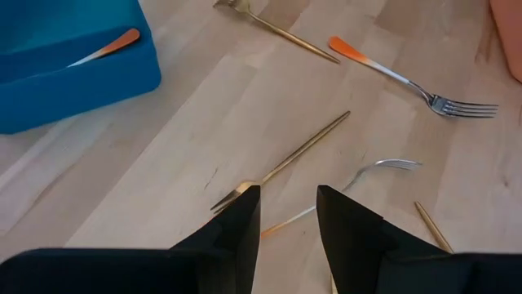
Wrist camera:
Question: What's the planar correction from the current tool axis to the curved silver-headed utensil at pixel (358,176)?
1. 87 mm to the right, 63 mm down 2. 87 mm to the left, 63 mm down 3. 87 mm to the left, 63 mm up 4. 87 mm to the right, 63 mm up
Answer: 1. 87 mm to the right, 63 mm down

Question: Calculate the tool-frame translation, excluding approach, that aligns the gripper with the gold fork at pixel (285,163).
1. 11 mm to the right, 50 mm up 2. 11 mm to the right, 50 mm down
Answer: 2. 11 mm to the right, 50 mm down

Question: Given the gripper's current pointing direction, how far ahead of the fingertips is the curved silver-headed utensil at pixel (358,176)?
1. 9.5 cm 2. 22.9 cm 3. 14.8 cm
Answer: 3. 14.8 cm

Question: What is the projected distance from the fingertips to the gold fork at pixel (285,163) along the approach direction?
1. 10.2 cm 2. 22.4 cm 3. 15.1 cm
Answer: 3. 15.1 cm

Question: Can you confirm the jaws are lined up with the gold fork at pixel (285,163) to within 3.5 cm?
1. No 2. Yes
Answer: 1. No

